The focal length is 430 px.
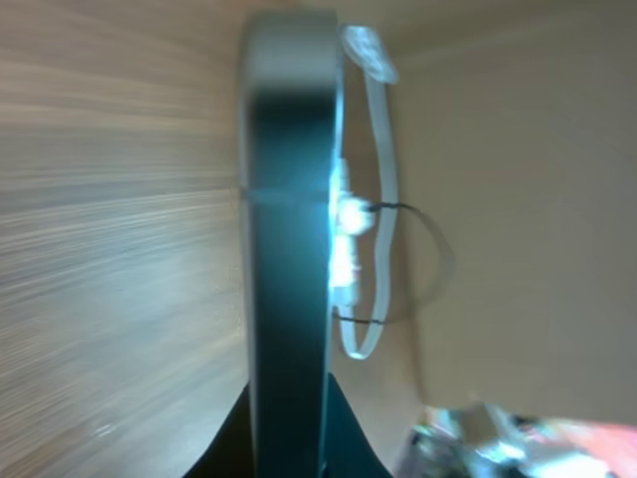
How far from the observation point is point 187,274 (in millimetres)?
370

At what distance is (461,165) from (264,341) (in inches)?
34.44

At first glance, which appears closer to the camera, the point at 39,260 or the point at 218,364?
the point at 39,260

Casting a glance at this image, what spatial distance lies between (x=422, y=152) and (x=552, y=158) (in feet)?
0.765

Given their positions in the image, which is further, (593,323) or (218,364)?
(593,323)

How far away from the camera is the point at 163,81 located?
0.360 meters

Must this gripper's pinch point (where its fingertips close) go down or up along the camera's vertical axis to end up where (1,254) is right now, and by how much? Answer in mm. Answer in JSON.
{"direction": "up", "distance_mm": 25}

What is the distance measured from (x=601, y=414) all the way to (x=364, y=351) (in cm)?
51.4

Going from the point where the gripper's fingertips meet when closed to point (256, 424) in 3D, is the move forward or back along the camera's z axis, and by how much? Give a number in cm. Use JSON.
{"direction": "back", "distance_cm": 3.6}

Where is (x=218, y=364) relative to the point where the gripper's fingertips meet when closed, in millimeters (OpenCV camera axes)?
(-88, 83, 301)

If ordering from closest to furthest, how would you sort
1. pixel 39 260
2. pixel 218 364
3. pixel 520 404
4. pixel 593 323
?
pixel 39 260, pixel 218 364, pixel 593 323, pixel 520 404

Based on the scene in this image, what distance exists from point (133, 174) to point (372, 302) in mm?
508

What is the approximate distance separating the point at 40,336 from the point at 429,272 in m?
0.800

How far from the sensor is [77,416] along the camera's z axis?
27.3 centimetres

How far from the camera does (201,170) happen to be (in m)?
0.394

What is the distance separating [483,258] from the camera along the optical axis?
88.3cm

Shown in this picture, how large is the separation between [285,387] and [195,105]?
1.251 ft

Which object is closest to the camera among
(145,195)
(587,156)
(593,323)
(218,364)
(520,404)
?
(145,195)

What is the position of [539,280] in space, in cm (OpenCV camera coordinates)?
(42.3, 8.0, 84.7)

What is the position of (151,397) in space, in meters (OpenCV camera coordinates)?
(-0.130, 0.123, 0.326)

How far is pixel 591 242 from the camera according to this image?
2.616ft

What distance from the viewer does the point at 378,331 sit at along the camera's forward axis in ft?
2.507

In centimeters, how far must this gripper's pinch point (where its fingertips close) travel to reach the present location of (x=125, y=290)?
25.7

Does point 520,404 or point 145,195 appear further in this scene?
point 520,404

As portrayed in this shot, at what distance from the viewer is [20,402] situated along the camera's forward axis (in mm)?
242

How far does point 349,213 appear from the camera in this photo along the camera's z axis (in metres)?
0.558

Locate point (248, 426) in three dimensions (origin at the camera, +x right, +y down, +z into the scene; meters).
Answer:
(-0.011, 0.029, 0.066)
